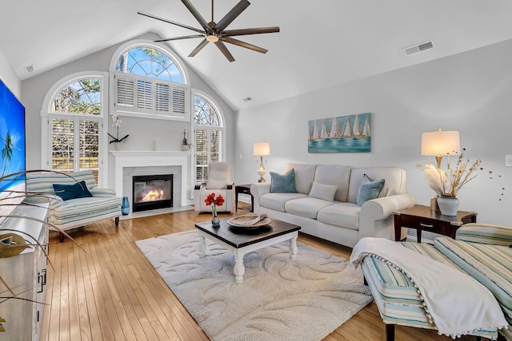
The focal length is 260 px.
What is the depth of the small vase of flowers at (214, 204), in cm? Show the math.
Edge pixels: (219, 194), (213, 226)
Real size ≈ 36.9 cm
Apparent size = √((219 - 213)² + (226 - 194)²) = 33 px
Depth = focal length · real size / apparent size = 260 · 36.9 / 33 = 290.7 cm
